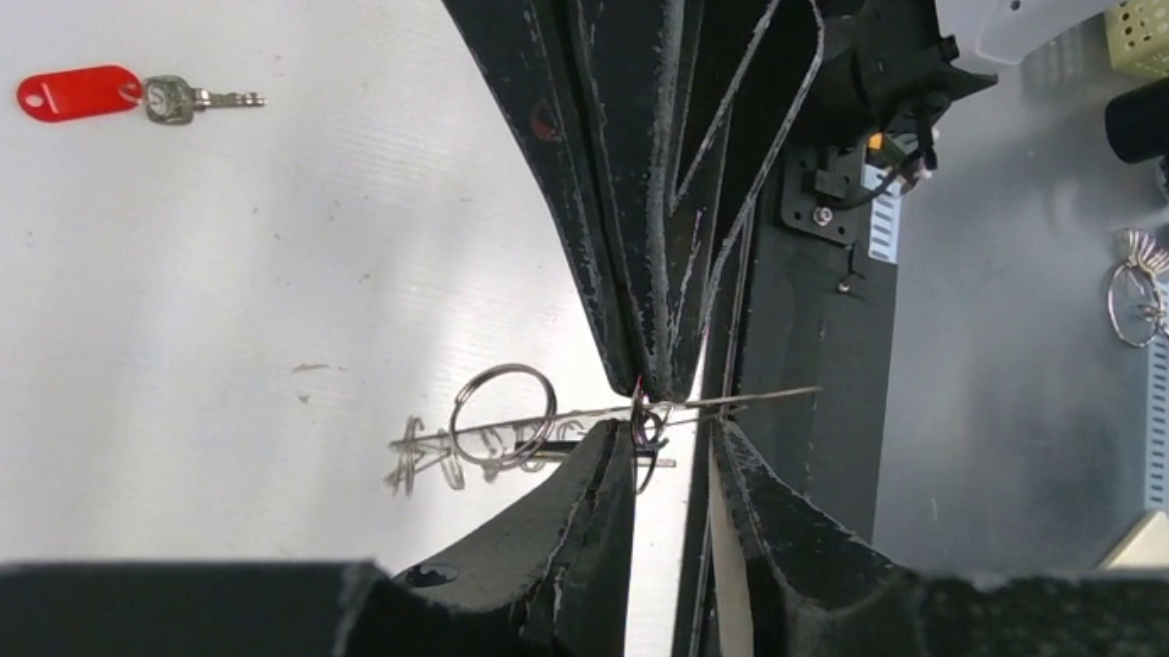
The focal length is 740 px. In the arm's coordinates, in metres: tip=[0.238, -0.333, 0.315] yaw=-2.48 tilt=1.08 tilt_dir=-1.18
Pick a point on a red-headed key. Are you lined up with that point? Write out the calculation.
Red-headed key: pixel (98, 90)
Where the gripper would land, going straight down: (443, 444)
Offset right in the picture: about -0.171 m
Offset up in the picture: about 0.168 m
Picture right, in the arm's axes = (cos(yaw), sin(yaw)) = (cos(-2.48), sin(-2.48)) = (-0.789, -0.614)
Picture up, in the arm's axes = (-sin(yaw), cos(yaw)) = (0.614, -0.789)
Move = offset right * picture right + offset up * picture up = -0.171 * (-0.789, -0.614) + 0.168 * (0.614, -0.789) = (0.238, -0.028) m
Target = tip + move = (0.238, -0.333) + (0.238, -0.028) = (0.476, -0.361) m
Distance to move = sqrt(0.238^2 + (-0.028)^2) = 0.240 m
Lined up (within 0.02 m)? 0.240 >= 0.02, so no
